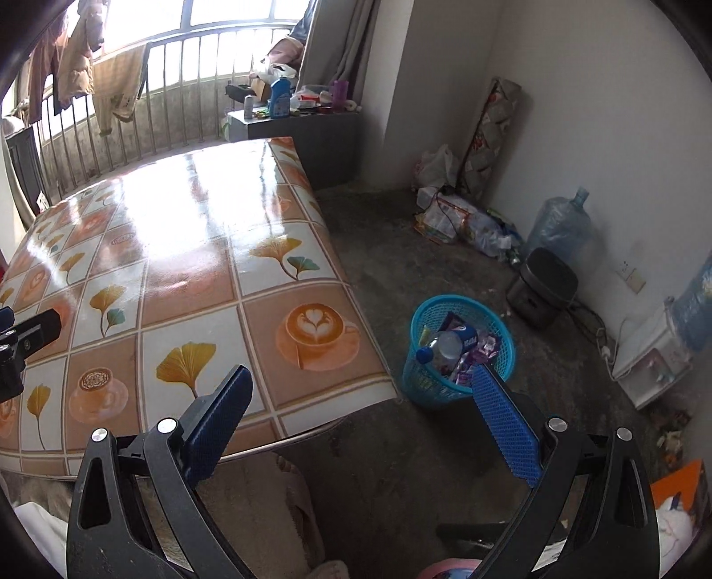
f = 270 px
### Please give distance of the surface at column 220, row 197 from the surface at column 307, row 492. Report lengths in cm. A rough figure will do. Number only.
56

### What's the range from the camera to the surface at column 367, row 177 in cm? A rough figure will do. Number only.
134

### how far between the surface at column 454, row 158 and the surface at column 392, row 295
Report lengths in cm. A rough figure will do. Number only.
91

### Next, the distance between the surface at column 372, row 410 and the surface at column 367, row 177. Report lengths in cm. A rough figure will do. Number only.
115

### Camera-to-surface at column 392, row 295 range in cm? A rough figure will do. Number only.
89

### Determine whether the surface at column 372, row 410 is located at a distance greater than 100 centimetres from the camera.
nope

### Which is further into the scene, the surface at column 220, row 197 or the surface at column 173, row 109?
surface at column 173, row 109

